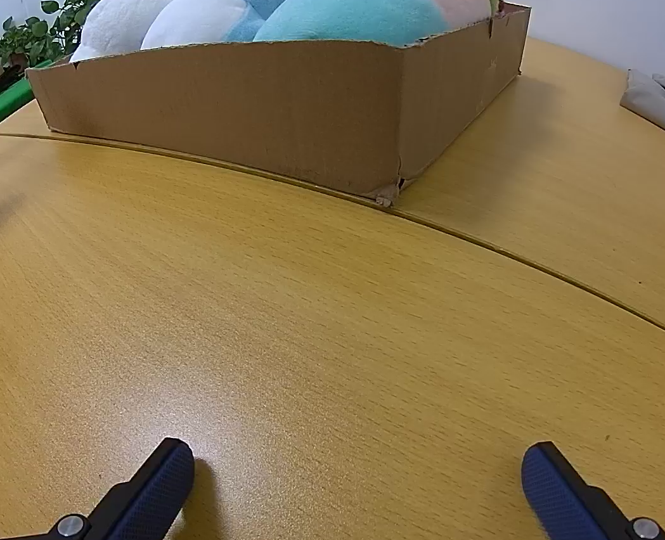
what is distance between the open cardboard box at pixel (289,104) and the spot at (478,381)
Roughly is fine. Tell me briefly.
approx 15 centimetres
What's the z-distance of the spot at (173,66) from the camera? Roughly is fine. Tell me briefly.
That's 19 centimetres.
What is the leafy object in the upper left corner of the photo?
A green plant
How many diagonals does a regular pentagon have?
Five
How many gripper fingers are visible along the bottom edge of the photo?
Two
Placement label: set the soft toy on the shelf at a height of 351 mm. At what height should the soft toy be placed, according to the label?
351 mm
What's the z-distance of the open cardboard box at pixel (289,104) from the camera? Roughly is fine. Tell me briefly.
Roughly 18 centimetres.
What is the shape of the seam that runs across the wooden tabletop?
A gentle curve
